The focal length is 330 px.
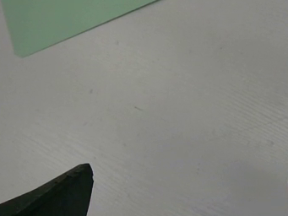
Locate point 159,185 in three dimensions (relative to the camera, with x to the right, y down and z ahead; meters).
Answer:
(0.018, 0.085, 0.364)

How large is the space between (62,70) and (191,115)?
16.8 cm

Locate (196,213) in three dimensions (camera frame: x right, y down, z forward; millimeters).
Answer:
(57, 114, 347)

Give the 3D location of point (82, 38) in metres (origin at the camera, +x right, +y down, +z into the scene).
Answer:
(-0.072, -0.083, 0.414)

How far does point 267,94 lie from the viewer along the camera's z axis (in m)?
0.336

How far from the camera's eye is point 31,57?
0.434 m

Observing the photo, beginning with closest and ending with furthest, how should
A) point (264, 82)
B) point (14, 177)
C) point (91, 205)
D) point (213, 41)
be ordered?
point (264, 82), point (213, 41), point (91, 205), point (14, 177)

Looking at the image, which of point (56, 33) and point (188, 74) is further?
point (56, 33)

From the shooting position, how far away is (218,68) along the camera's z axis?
1.169 ft

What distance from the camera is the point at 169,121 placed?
0.368 metres

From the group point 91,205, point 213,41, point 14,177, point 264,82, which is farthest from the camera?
point 14,177

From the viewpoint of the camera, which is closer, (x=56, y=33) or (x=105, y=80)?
(x=105, y=80)

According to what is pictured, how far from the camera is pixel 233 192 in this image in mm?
337

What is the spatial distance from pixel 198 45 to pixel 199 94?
5.5 cm

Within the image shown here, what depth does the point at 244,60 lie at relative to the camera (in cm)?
34.8

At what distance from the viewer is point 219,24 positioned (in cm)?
36.1

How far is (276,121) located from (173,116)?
0.364 feet

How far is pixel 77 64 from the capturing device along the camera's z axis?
1.353 ft

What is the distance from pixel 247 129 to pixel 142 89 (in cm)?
12.6

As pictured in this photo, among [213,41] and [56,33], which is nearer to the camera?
[213,41]

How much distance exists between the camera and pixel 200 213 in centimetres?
34.6

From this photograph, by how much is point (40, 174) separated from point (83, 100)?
102mm

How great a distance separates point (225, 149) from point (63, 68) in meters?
0.216
